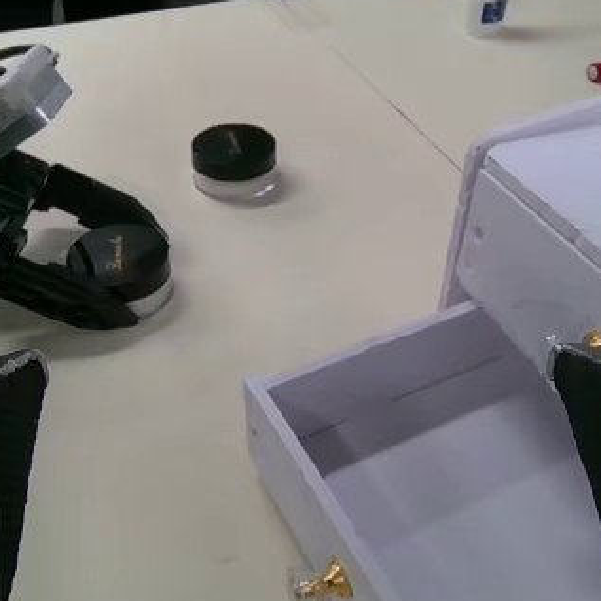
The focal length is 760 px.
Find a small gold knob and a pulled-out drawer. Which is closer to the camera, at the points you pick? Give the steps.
Small gold knob: at (317, 590), depth ≈ 24.7 cm
Pulled-out drawer: at (418, 461), depth ≈ 31.3 cm
Compare the depths: 24.7 < 31.3
Answer: small gold knob
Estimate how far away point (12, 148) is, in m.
0.352
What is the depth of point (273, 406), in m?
0.271
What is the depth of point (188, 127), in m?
0.542
